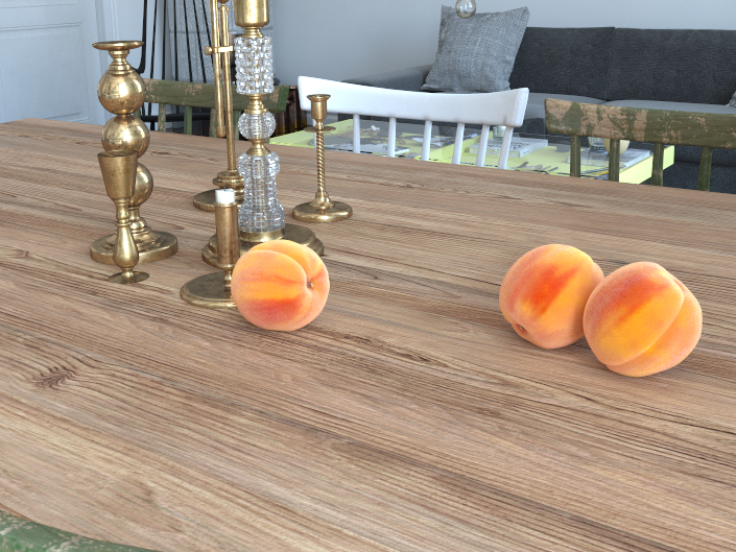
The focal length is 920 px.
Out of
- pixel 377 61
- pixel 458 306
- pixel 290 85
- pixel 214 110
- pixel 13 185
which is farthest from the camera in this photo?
pixel 290 85

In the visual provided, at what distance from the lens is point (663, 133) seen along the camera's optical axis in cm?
137

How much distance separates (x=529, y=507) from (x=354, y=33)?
5.66 metres

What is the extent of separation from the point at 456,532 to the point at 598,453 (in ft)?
0.44

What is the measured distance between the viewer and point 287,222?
1.19 meters

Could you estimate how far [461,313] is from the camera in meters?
0.87

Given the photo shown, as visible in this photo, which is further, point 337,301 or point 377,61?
point 377,61

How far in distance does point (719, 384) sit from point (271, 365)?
0.35 meters

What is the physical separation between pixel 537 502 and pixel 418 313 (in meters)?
0.33

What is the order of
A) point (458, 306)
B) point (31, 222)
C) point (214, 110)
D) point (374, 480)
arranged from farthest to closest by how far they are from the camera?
point (214, 110), point (31, 222), point (458, 306), point (374, 480)

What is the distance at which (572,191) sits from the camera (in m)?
1.30

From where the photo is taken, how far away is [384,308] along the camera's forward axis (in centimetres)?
89

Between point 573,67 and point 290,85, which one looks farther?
point 290,85

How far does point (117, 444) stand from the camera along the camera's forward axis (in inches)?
24.9

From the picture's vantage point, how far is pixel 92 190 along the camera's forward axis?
139 cm

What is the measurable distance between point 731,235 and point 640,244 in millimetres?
116

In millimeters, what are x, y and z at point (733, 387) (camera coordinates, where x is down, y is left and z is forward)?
(83, -274, 715)

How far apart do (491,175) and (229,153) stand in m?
0.41

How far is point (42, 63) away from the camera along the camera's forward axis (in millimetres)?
5486

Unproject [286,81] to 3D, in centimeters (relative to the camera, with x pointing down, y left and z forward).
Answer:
(-137, 57, 638)

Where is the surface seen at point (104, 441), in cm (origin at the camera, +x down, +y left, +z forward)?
(11, 18, 64)

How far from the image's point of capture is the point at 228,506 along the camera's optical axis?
561 mm

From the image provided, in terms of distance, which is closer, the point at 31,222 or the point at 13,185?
the point at 31,222
